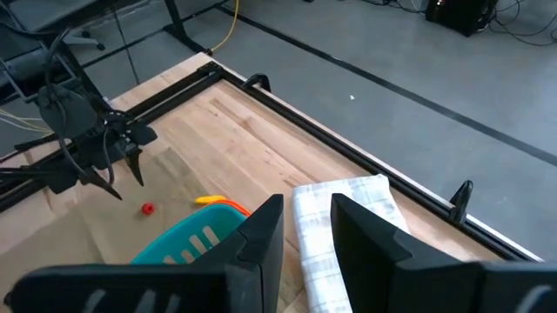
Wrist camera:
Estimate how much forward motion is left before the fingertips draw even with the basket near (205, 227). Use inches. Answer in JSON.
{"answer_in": 13.1}
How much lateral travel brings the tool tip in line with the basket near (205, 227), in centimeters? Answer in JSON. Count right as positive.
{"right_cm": -15.1}
